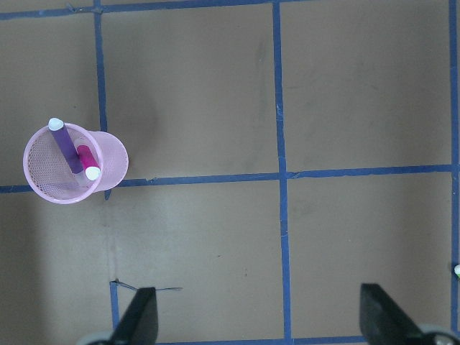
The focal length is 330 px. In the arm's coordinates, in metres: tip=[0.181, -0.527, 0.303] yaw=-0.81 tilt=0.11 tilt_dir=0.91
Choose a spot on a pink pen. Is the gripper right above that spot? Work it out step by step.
Pink pen: pixel (91, 168)
Going straight down, the gripper lands at: (244, 213)
Offset right in the picture ≈ -0.164 m
Offset up in the picture ≈ 0.066 m
Picture right, in the arm's axes = (cos(yaw), sin(yaw)) = (cos(-0.81), sin(-0.81)) = (0.689, -0.724)
Picture up, in the arm's axes = (-sin(yaw), cos(yaw)) = (0.724, 0.689)
Move = offset right * picture right + offset up * picture up = -0.164 * (0.689, -0.724) + 0.066 * (0.724, 0.689) = (-0.065, 0.164) m
Target = tip + move = (0.181, -0.527) + (-0.065, 0.164) = (0.116, -0.363) m
Length of the move = sqrt((-0.065)^2 + 0.164^2) = 0.176 m
Lined up (within 0.02 m)? 0.176 >= 0.02, so no
